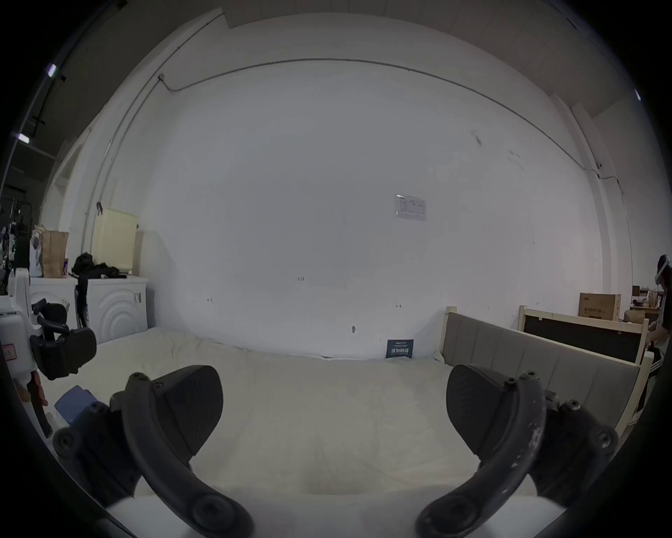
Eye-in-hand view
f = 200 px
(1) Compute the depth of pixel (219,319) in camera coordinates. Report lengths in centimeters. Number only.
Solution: 115.1
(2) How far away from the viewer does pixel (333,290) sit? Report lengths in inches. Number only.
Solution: 46.1
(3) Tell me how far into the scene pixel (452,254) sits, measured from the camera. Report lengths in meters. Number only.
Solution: 1.187
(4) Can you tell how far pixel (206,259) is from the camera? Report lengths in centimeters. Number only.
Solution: 117.5
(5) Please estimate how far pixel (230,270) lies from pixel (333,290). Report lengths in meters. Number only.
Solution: 0.682
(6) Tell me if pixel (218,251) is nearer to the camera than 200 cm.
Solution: yes
